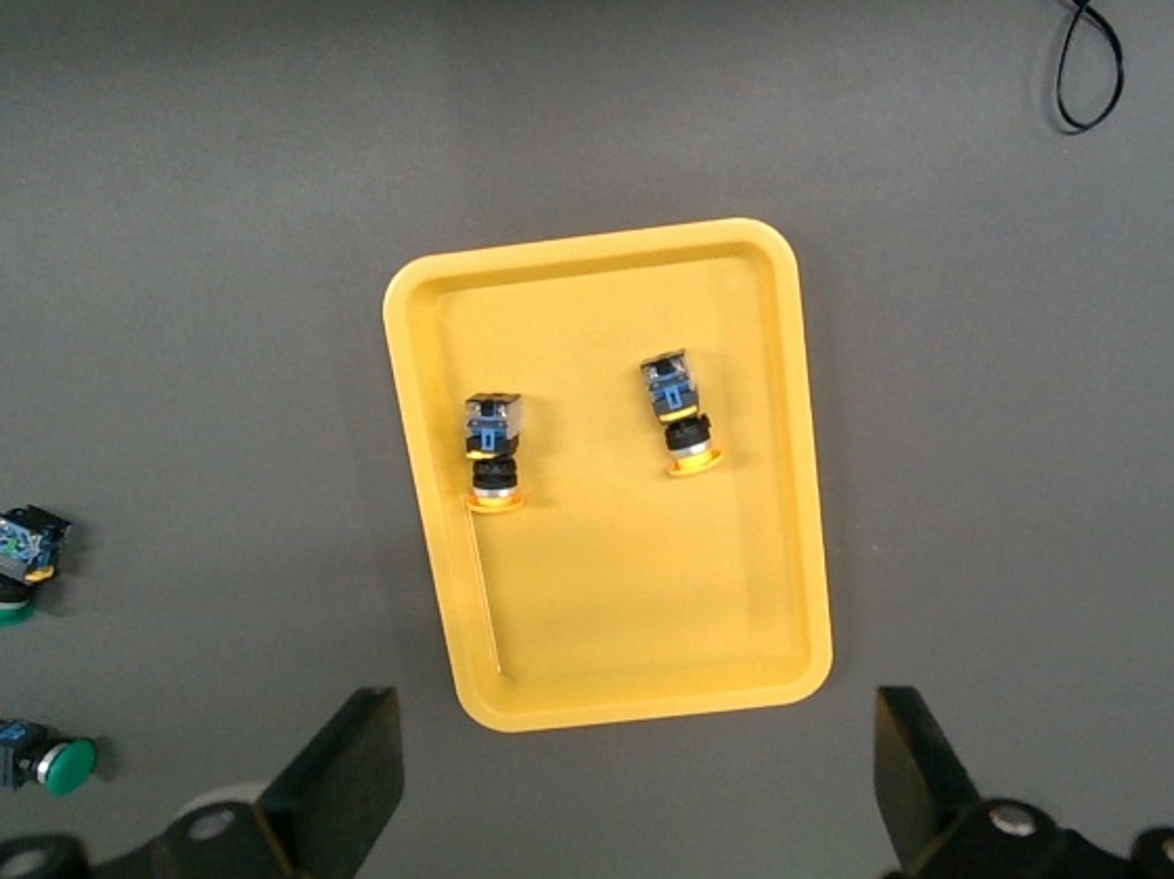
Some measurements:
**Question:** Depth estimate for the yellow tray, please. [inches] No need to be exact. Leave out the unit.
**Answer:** 23

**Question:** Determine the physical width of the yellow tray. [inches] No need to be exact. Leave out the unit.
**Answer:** 10

